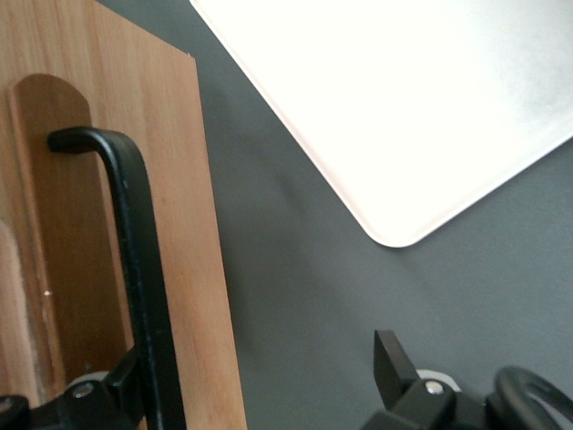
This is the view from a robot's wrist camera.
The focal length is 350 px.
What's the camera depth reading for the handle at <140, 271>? 11.4cm
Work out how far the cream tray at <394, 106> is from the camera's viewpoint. 32.6cm
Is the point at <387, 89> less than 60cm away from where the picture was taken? yes
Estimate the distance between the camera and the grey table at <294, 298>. 38.4cm
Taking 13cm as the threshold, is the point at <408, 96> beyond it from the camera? yes
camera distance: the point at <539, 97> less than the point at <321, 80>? yes
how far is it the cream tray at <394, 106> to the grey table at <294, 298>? 22.2cm
